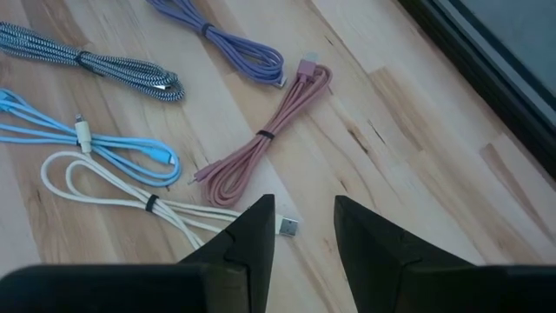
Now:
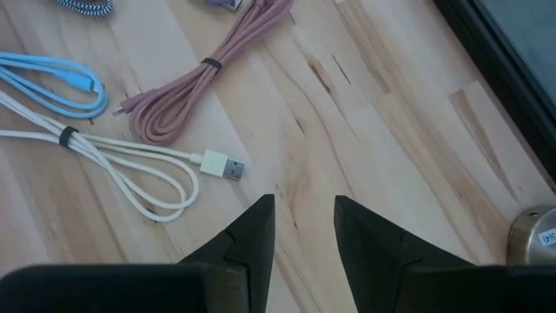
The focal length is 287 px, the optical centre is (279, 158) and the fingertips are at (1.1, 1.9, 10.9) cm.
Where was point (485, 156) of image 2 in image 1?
[521, 206]
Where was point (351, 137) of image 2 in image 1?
[390, 193]
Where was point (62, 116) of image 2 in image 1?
[146, 185]
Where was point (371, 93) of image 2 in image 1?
[405, 151]
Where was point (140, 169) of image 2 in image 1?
[209, 230]
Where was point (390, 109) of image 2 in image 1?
[424, 165]
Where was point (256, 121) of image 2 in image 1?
[305, 183]
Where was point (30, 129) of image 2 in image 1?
[123, 197]
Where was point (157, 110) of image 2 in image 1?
[222, 178]
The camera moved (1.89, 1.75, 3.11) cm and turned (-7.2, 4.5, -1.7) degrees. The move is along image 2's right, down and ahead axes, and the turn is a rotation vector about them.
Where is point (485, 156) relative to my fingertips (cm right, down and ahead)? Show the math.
Match in image 1: (521, 206)
Lens distortion: small
With the camera's turn undone = (521, 206) rotated by (7.2, -4.5, 1.7) degrees = (481, 174)
Disparity in y = 174 - 156 = 18 px
Pixels from centre = 174 - 158 = 16 px
Depth = (focal length * move down - pixels from centre * move ahead) / disparity = (287 * 1.75 - 16 * 3.11) / 18 = (502.25 - 49.76) / 18 = 452.49 / 18 = 25.1 cm
Right of the camera = (x - centre x) * depth / focal length = (485 - 279) * 25.1 / 287 = 18.0 cm
Down from the camera = (y - centre y) * depth / focal length = (156 - 158) * 25.1 / 287 = -0.2 cm
From the fingertips = (right, down, depth) - fingertips = (18.0, -0.2, 25.1) - (1.1, 1.9, 10.9) = (16.9, -2.1, 14.2) cm
Between the fingers? no
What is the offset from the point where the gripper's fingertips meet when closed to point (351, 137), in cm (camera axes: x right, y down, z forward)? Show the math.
Match in image 1: (390, 193)
Lens distortion: small
With the camera's turn undone = (390, 193) rotated by (7.2, -4.5, 1.7) degrees = (364, 159)
Disparity in y = 159 - 137 = 22 px
Pixels from centre = 159 - 158 = 1 px
Depth = (focal length * move down - pixels from centre * move ahead) / disparity = (287 * 1.75 - 1 * 3.11) / 22 = (502.25 - 3.11) / 22 = 499.14 / 22 = 22.7 cm
Right of the camera = (x - centre x) * depth / focal length = (351 - 279) * 22.7 / 287 = 5.7 cm
Down from the camera = (y - centre y) * depth / focal length = (137 - 158) * 22.7 / 287 = -1.7 cm
From the fingertips = (right, down, depth) - fingertips = (5.7, -1.7, 22.7) - (1.1, 1.9, 10.9) = (4.6, -3.6, 11.8) cm
Between the fingers? no
